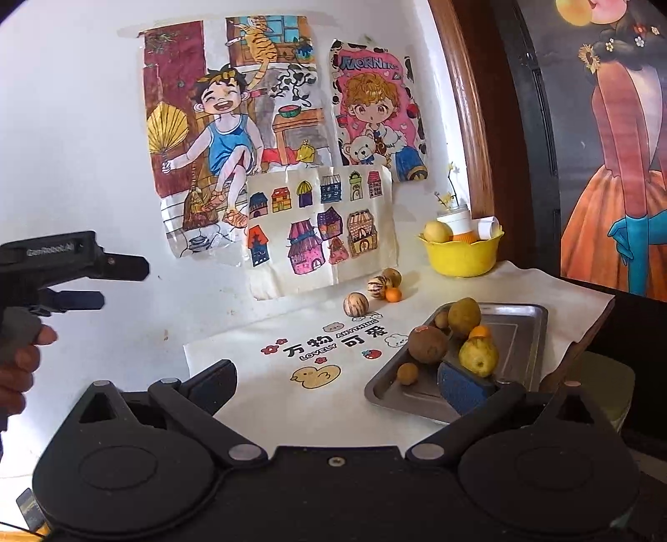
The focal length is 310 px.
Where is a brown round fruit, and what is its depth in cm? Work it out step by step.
Pixel: (427, 344)
Opposite edges: (417, 361), (436, 327)
Size in pixels = √((436 − 417)² + (361 − 327)²) = 39 px
Real size ≈ 5.3 cm
Depth = focal length × real size ÷ size in pixels = 310 × 5.3 ÷ 39 = 42.1 cm
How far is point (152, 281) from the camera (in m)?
0.536
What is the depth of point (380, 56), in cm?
62.8
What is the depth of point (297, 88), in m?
0.569
